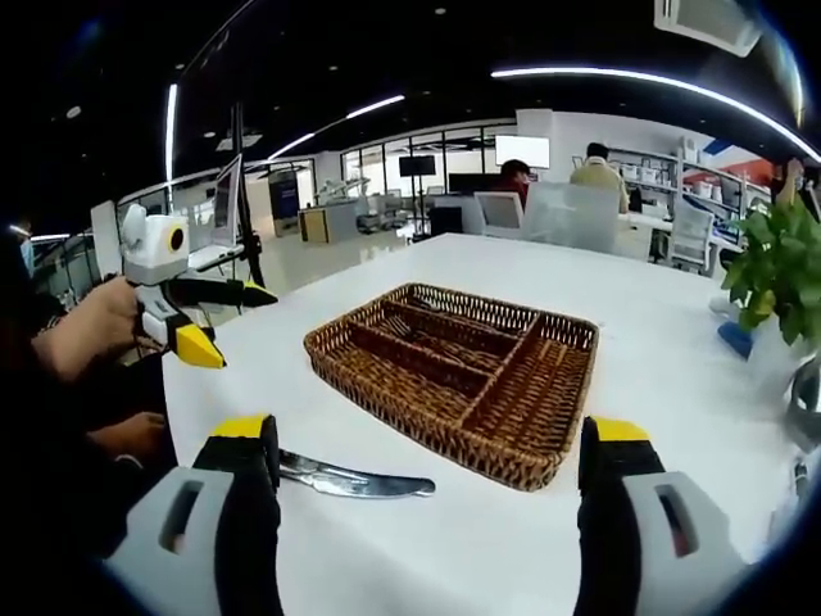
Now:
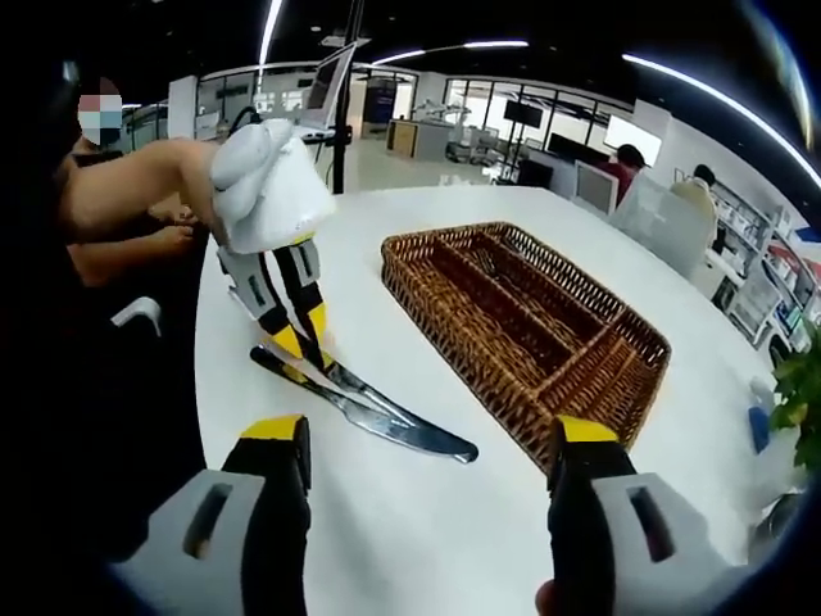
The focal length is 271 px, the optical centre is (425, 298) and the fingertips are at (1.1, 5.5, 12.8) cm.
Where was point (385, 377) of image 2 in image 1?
[336, 452]
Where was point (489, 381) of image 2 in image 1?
[420, 426]
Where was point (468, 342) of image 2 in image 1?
[391, 400]
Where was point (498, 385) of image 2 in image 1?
[427, 427]
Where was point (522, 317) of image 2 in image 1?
[437, 363]
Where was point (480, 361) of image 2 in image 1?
[406, 413]
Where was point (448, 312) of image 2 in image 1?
[368, 382]
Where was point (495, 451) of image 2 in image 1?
[450, 480]
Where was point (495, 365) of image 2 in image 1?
[417, 411]
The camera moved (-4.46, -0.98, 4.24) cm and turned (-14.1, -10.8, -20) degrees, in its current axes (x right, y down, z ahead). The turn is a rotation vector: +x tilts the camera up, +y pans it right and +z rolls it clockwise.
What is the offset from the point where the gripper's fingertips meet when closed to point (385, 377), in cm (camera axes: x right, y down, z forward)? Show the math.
In image 1: (336, 452)
Lens distortion: too large to triangulate
Depth: about 24.0 cm
Right of the camera: about -3.6 cm
Down from the camera: about 7.3 cm
From the fingertips = (right, down, depth) - fingertips = (-3.6, 7.3, 24.0) - (1.1, 5.5, 12.8) = (-4.7, 1.8, 11.2) cm
Is that point where the fingertips would close? no
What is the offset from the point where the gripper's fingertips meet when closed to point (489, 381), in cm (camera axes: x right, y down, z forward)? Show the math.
In image 1: (420, 426)
Lens distortion: too large to triangulate
Depth: about 22.0 cm
Right of the camera: about 5.5 cm
Down from the camera: about 7.1 cm
From the fingertips = (right, down, depth) - fingertips = (5.5, 7.1, 22.0) - (1.1, 5.5, 12.8) = (4.4, 1.6, 9.2) cm
Is that point where the fingertips would close? no
